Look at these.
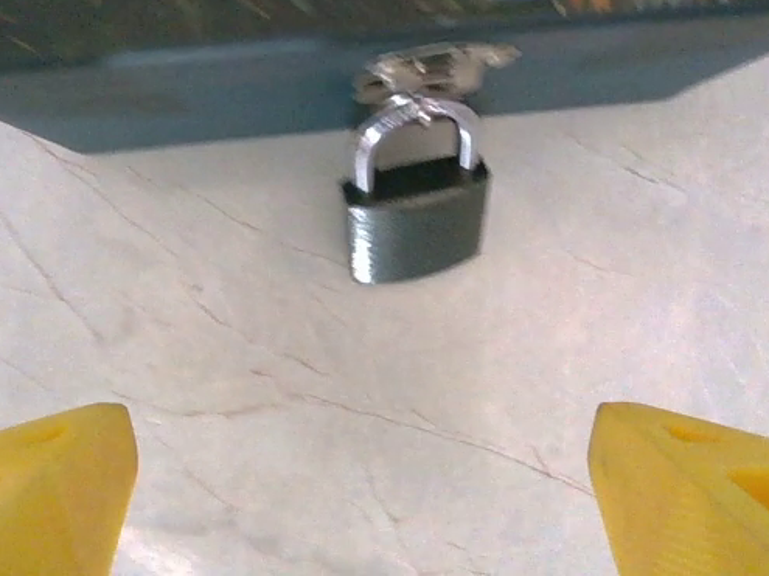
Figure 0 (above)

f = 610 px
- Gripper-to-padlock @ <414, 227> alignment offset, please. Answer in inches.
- right 0.4 inches, then up 0.4 inches
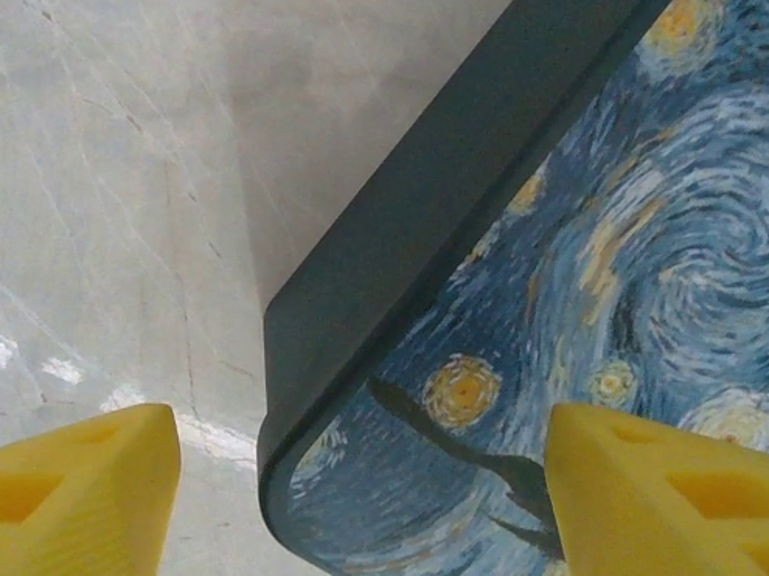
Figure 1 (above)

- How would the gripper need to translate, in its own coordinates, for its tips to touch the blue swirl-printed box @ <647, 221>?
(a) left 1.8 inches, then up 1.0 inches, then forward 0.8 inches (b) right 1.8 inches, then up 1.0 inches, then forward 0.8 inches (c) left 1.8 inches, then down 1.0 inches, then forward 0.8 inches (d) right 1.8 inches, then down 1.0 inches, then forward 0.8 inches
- b
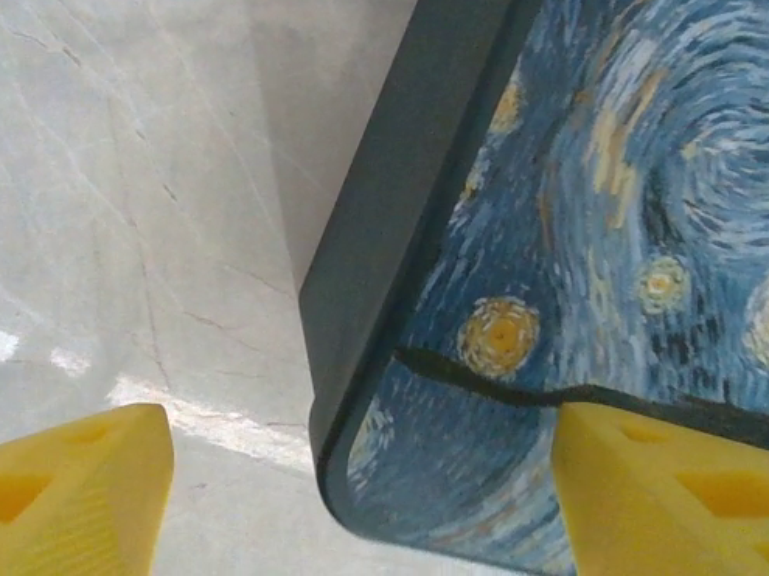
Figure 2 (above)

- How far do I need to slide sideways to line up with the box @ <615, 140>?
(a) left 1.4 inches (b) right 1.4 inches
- b
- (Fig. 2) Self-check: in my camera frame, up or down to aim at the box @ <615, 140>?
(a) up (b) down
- a
